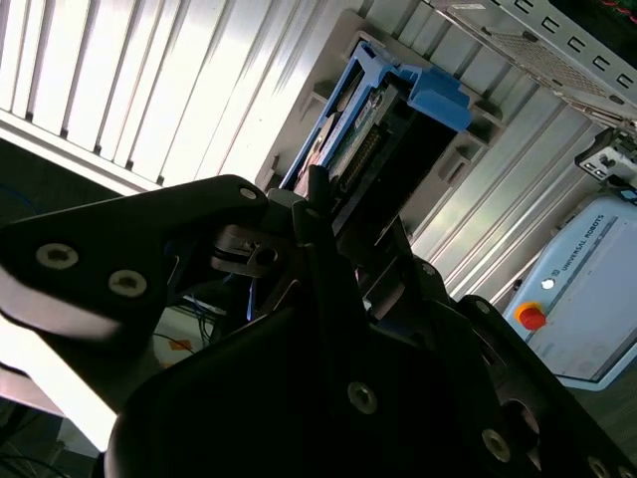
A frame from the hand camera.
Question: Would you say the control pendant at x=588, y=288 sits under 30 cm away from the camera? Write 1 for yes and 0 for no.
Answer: 0

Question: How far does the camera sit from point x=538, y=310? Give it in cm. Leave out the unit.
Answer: 51

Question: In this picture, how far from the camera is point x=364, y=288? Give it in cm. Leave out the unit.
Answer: 13

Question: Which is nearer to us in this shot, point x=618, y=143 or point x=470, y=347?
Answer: point x=470, y=347

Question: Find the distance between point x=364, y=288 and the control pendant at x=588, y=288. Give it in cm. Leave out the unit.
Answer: 51

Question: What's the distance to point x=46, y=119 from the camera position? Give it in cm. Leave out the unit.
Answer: 45

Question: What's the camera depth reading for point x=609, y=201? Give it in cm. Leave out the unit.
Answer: 44

